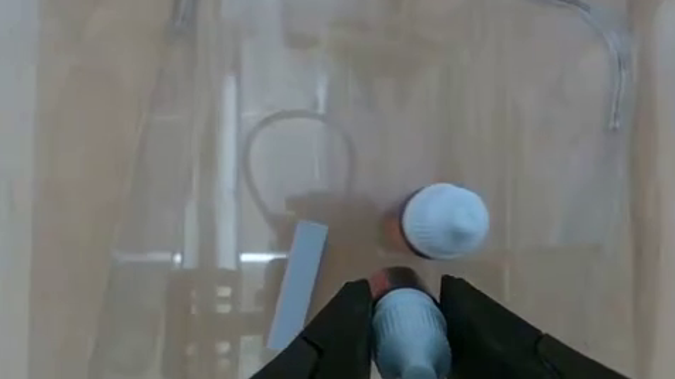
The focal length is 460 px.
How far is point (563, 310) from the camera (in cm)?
14.8
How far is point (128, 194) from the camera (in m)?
0.137
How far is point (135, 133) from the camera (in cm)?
13.7
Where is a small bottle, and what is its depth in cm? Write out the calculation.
Pixel: (440, 222)
Edge pixels: (428, 258), (452, 186)
Span in pixels = √((452 - 428)² + (258 - 186)²) = 76 px
True span ≈ 2.1 cm
Depth = focal length · true span / span in pixels = 460 · 2.1 / 76 = 12.7 cm
